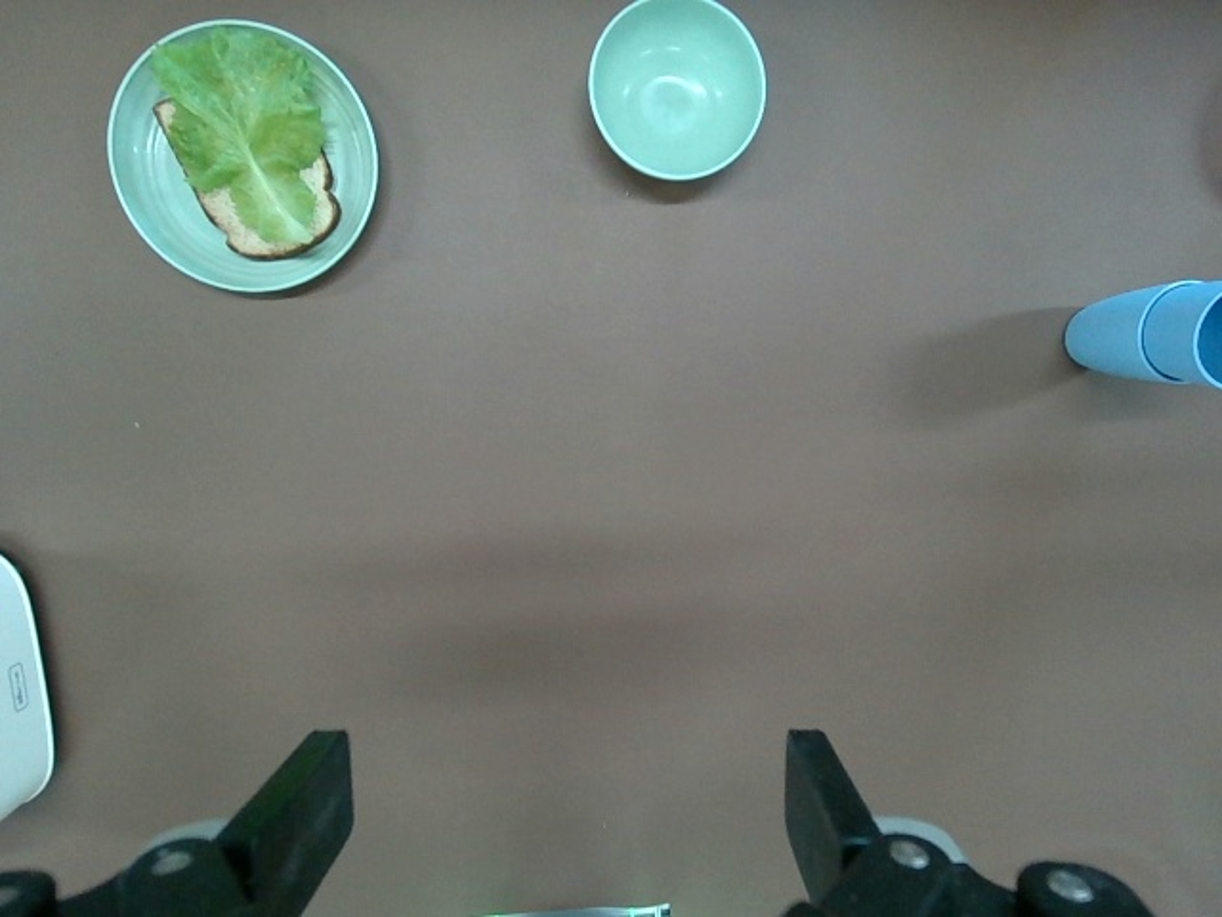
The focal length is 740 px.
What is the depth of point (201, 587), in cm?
63.1
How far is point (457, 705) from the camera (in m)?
0.664
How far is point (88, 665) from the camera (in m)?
0.633
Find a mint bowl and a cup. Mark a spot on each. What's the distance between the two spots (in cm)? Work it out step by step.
Mint bowl: pixel (676, 65), depth ≈ 58.4 cm
Cup: pixel (1104, 335), depth ≈ 60.8 cm
Difference across the image ≈ 41.3 cm
Depth difference = 60.8 - 58.4 = 2.4 cm
Distance = √(difference across the image² + depth difference²) = √(41.3² + 2.4²) = 41.4 cm
